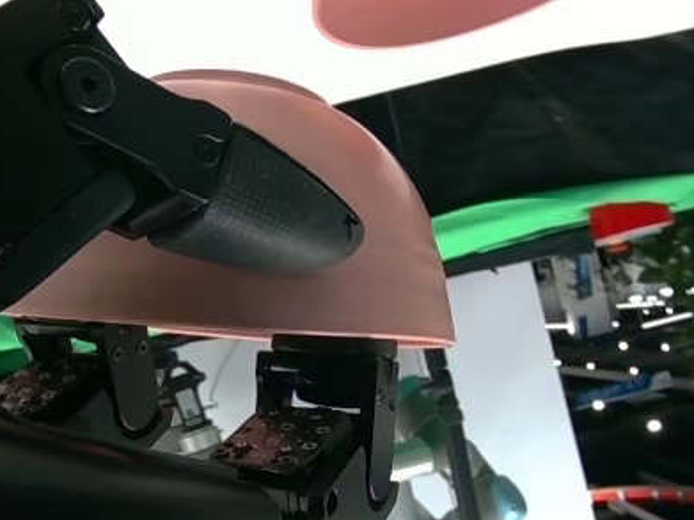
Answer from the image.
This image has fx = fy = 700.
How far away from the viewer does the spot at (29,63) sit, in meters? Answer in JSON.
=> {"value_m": 0.079}
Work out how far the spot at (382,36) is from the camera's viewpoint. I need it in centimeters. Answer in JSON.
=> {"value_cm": 27.3}
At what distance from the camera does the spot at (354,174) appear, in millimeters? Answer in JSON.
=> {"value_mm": 152}
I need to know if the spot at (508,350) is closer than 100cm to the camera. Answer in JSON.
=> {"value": false}
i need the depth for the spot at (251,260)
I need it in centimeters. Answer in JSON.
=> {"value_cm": 11.1}
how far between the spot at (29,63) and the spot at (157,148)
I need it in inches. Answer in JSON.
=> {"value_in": 0.7}
